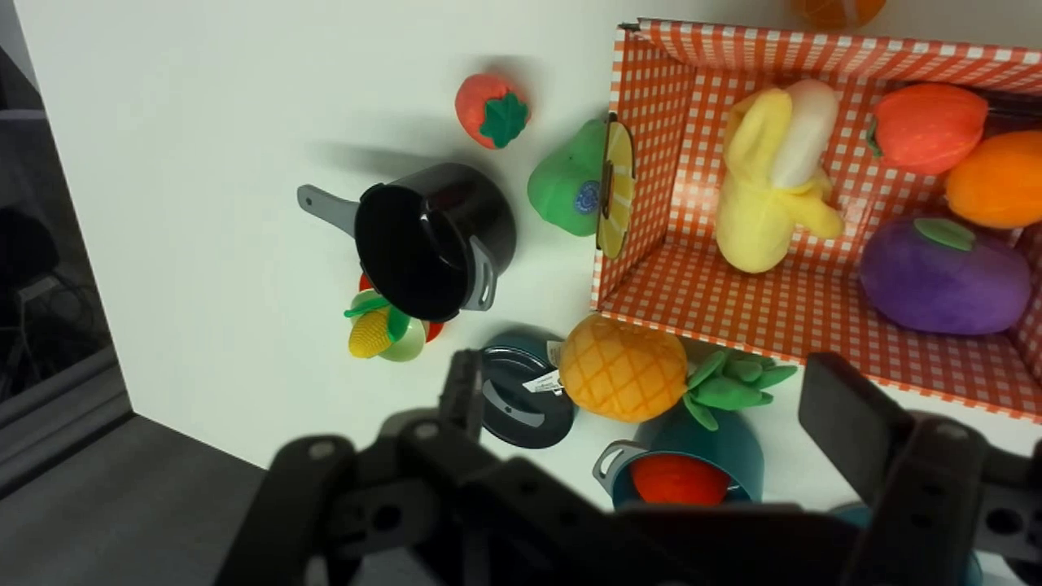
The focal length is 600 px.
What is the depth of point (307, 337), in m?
0.71
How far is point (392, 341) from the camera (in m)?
0.57
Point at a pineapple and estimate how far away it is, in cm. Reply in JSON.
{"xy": [623, 365], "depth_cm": 44.4}
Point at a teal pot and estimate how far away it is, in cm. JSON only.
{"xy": [733, 444], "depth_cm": 46.4}
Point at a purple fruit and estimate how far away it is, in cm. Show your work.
Pixel: (945, 276)
Edge pixels: (941, 334), (949, 218)
Size in the image = sqrt((949 - 941)^2 + (334 - 218)^2) = 116 px
Physical size ≈ 6.8 cm
Distance from the camera = focal length * physical size / size in the image = 600 * 6.8 / 116 = 35.2 cm
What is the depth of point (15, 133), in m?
2.37
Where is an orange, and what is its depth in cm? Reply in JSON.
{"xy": [998, 181], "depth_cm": 31.6}
